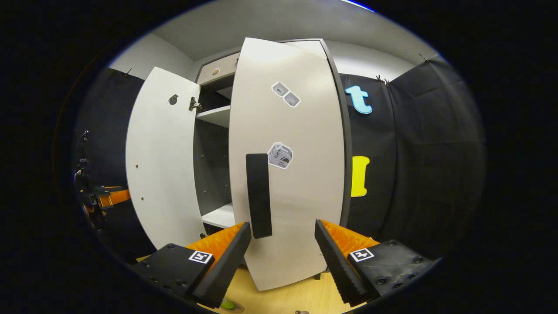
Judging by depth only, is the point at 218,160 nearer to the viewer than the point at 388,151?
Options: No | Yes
Yes
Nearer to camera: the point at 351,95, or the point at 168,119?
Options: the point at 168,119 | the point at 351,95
the point at 168,119
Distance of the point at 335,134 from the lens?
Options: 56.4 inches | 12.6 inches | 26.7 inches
12.6 inches
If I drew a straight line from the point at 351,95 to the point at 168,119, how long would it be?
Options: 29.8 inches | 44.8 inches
44.8 inches
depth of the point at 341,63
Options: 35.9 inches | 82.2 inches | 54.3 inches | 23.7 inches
35.9 inches
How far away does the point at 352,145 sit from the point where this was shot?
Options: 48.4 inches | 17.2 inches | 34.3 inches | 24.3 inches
34.3 inches
